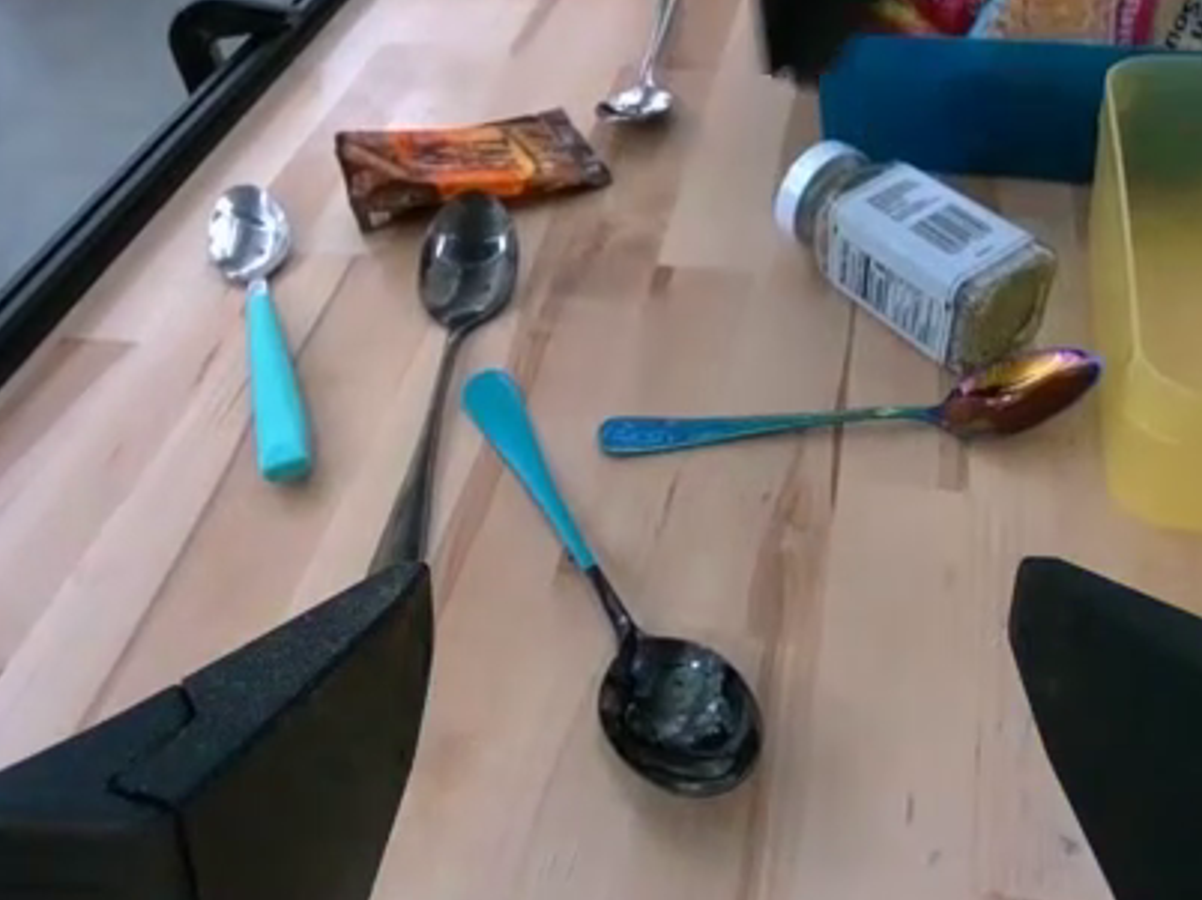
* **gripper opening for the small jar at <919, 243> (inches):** 2.2
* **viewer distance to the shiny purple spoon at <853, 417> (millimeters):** 349
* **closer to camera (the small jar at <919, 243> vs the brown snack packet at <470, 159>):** small jar
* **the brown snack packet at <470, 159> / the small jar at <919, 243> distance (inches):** 9.0
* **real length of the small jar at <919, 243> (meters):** 0.111
